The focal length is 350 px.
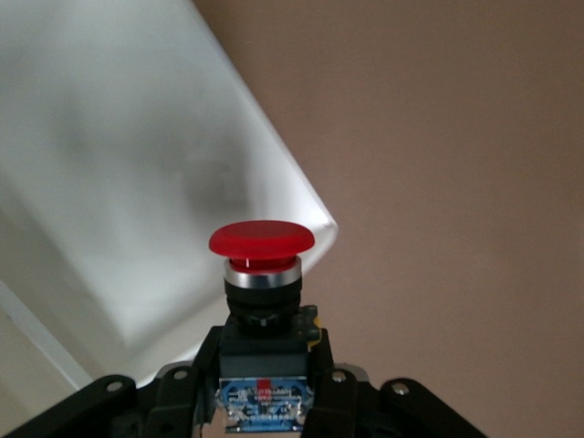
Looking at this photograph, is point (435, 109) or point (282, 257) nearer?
point (282, 257)

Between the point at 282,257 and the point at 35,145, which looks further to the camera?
the point at 35,145

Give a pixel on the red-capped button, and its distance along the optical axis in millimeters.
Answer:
(261,273), 125 millimeters

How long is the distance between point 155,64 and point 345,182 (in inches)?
9.28

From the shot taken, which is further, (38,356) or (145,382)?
(38,356)

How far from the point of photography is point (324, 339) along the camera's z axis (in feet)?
0.477

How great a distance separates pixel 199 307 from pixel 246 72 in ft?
0.812

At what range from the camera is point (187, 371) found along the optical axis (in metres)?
0.119

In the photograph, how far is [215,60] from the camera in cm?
23.9

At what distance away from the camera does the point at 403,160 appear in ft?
1.327

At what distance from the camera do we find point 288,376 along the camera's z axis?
0.129m

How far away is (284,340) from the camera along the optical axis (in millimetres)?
128

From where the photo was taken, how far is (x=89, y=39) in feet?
0.762

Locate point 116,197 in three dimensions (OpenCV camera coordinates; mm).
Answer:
(-129, -17, 256)

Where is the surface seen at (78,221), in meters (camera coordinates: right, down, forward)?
(-0.158, 0.001, 0.258)

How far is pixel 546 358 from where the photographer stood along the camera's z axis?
46.7cm

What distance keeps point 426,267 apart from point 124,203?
0.343 meters

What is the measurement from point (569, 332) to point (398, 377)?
0.233 metres
